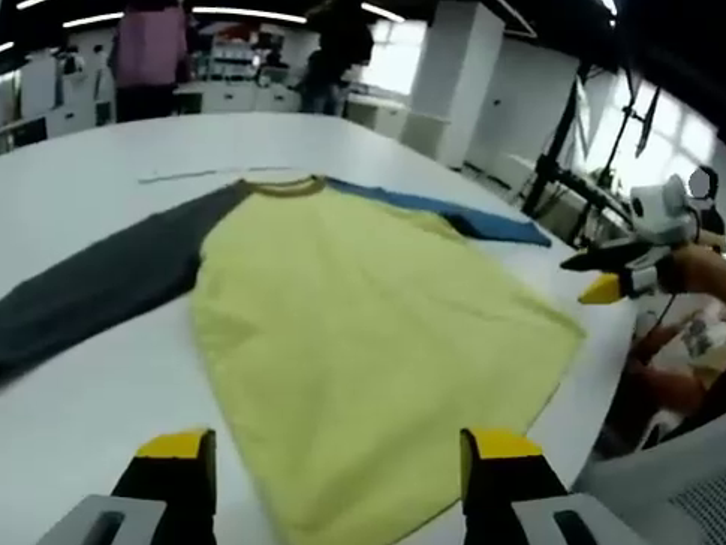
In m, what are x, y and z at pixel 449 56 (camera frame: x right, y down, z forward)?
(1.262, -3.022, 3.568)

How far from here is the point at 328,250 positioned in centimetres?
32.1

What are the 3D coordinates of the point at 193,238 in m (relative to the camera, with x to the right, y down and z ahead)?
(-0.166, -0.036, 0.282)

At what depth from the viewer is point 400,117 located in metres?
2.990

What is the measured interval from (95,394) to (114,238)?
7.37 inches

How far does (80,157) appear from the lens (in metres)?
0.426

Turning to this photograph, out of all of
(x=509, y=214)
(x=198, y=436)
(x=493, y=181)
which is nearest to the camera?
(x=198, y=436)

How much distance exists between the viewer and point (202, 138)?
1.966ft

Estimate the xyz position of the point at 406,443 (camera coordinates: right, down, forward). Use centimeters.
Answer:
(2.8, 10.3, 17.2)

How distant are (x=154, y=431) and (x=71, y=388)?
0.072 m

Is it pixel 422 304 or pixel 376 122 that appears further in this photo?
pixel 376 122

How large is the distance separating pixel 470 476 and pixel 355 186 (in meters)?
0.460

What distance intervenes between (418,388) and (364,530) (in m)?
0.107

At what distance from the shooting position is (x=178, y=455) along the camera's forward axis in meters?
0.073

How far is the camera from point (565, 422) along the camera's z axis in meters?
0.210

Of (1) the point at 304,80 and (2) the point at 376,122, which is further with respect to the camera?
(2) the point at 376,122

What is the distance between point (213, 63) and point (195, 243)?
220.05 inches

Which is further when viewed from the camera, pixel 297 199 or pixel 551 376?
pixel 297 199

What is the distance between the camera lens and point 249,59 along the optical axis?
4.230m

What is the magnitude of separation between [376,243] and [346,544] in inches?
11.70

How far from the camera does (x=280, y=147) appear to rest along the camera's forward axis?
61.4 cm

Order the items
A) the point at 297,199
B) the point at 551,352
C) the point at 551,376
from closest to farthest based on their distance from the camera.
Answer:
the point at 551,376 < the point at 551,352 < the point at 297,199

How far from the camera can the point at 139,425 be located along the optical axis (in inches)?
5.20
